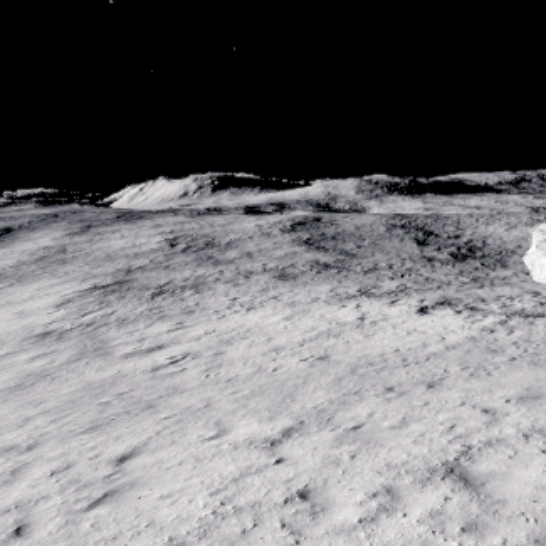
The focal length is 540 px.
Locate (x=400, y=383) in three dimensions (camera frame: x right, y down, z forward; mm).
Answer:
(2841, 2497, 13823)

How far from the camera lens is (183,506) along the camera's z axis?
8165 mm

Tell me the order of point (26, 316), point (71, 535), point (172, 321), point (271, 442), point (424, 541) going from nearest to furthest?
point (424, 541) → point (71, 535) → point (271, 442) → point (172, 321) → point (26, 316)

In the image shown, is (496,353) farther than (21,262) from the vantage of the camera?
No

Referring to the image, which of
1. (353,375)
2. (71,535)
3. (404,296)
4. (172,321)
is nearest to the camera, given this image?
(71,535)

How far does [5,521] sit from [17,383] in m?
13.5

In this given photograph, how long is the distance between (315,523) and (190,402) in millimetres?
7182

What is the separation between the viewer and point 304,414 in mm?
12088

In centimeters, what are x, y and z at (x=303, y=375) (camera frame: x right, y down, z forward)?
(68, 274, 1580)

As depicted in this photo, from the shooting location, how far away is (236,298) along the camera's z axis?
137 ft

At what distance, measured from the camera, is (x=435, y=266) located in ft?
188

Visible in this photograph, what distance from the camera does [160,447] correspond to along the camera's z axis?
10794 millimetres

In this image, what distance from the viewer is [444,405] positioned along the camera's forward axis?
11740mm

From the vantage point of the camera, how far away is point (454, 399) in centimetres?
1214

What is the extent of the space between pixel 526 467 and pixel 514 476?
341 millimetres

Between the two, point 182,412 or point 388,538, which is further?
point 182,412

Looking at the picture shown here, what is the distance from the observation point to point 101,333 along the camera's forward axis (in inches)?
1250

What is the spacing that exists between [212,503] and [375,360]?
9511mm

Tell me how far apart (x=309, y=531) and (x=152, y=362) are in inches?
578

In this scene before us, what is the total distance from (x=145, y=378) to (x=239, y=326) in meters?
10.9

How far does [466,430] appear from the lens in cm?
1017

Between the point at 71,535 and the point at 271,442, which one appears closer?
the point at 71,535

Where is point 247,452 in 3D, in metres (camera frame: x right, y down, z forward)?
(-0.55, 3.10, 10.10)
